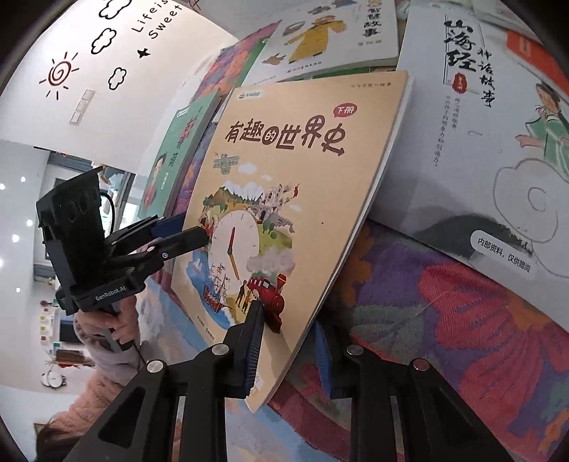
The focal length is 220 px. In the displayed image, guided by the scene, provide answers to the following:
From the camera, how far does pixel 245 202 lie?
14.9 cm

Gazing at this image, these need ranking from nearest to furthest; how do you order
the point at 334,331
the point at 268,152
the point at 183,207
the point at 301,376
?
1. the point at 334,331
2. the point at 301,376
3. the point at 268,152
4. the point at 183,207

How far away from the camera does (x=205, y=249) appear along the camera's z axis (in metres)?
0.18

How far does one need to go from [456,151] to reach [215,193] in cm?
17.5

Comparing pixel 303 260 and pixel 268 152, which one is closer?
pixel 303 260

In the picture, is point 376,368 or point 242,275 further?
point 242,275

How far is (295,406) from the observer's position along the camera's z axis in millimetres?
116

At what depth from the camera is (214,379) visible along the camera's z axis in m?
0.06

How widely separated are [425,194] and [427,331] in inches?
2.53

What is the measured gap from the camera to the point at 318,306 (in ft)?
0.35

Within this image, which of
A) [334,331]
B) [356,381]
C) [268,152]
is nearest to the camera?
[356,381]

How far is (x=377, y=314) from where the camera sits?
9.7cm

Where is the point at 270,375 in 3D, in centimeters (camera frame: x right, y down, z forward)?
(-1.0, 7.6, 11.9)

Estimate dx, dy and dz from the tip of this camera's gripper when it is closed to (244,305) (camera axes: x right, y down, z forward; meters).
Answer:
(-0.029, -0.001, 0.011)

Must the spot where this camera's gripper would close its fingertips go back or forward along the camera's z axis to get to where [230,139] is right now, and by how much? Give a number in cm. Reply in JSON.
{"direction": "forward", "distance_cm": 4.1}

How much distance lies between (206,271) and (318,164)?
124 millimetres

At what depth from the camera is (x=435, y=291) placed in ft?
0.27

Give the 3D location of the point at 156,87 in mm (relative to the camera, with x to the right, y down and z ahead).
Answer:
(-893, -1133, 985)

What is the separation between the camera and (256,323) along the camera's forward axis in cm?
10.3

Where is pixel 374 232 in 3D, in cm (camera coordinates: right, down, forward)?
(4.4, -1.0, 10.3)

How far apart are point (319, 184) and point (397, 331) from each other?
84 mm

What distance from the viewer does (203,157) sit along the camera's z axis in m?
0.22

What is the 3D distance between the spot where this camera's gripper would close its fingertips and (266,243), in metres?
0.04

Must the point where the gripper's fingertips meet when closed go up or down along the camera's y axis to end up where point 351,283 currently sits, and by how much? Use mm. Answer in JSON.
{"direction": "up", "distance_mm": 20}

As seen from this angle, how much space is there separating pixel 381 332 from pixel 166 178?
318 mm

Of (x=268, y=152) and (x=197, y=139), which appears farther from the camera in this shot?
(x=197, y=139)

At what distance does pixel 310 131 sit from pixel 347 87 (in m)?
0.04
